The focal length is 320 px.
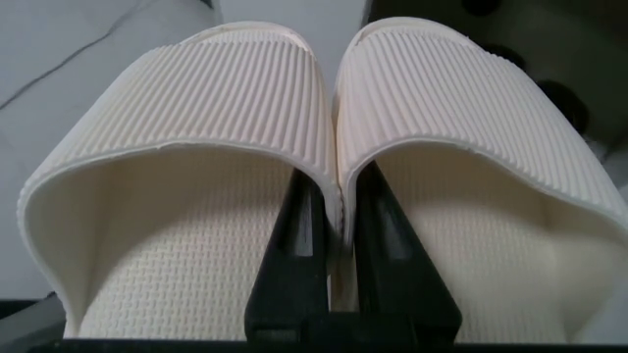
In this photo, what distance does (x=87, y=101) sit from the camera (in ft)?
2.855

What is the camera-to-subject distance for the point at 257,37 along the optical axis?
0.601ft

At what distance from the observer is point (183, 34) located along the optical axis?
100.5cm

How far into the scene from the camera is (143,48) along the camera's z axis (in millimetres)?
1006

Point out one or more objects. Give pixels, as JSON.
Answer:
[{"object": "white slippers", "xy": [217, 117]}]

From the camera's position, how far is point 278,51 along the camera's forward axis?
0.560ft

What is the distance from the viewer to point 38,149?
2.611 ft
